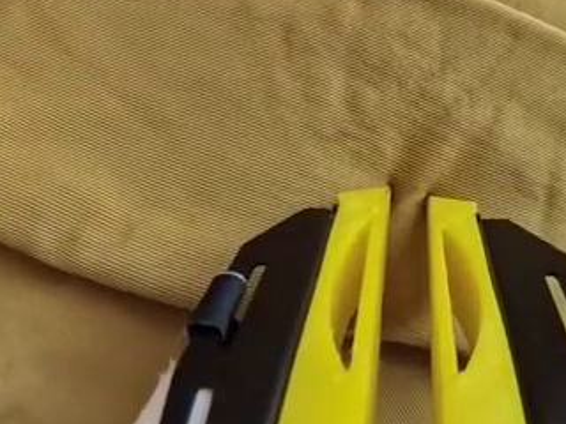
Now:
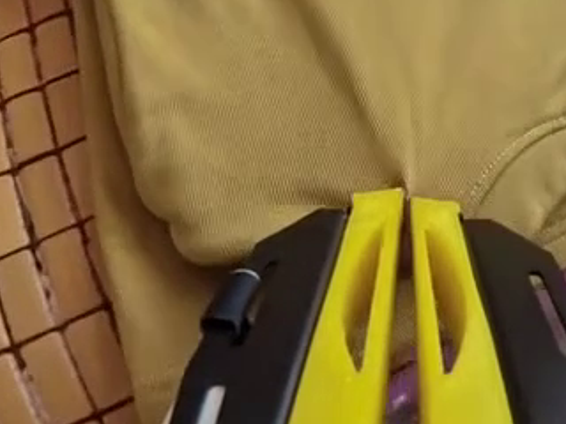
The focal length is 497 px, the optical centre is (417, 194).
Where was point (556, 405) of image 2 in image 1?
on the gripper
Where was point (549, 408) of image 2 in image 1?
on the gripper
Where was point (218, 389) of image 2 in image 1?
on the gripper
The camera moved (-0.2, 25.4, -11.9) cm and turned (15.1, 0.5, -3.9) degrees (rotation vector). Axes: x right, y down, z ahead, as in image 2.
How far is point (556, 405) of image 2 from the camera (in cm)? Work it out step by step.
In image 1: it moves with the camera, so can't triangulate
Depth by eye ≈ 7.2 cm
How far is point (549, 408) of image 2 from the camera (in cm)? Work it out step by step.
In image 1: it moves with the camera, so can't triangulate
Depth by eye ≈ 7.1 cm
